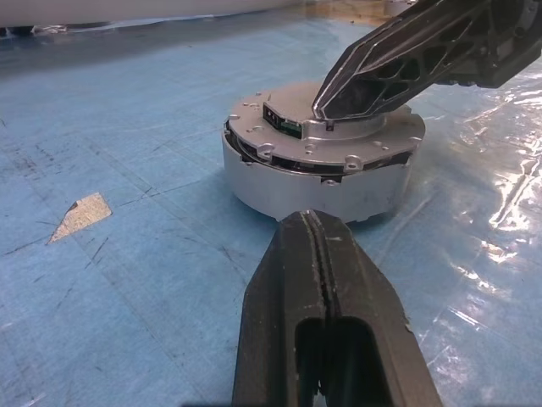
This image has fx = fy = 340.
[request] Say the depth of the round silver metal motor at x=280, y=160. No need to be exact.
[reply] 13 cm.
